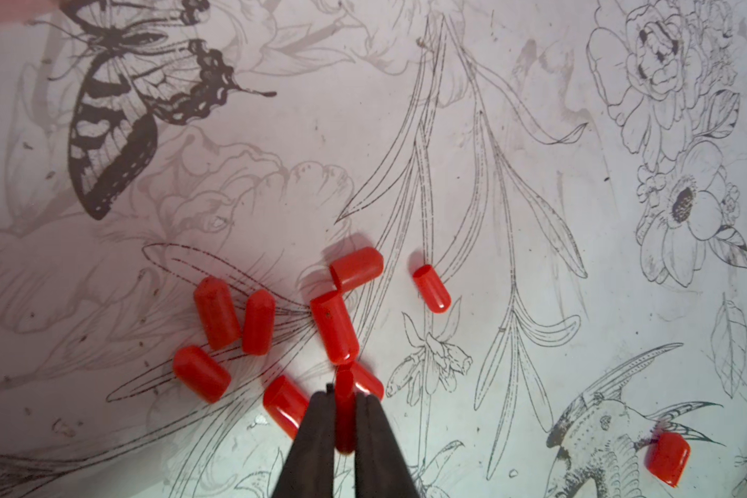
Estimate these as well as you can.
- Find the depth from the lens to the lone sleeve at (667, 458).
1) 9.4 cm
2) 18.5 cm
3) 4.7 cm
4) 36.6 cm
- 2
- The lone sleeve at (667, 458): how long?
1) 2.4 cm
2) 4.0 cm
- 1
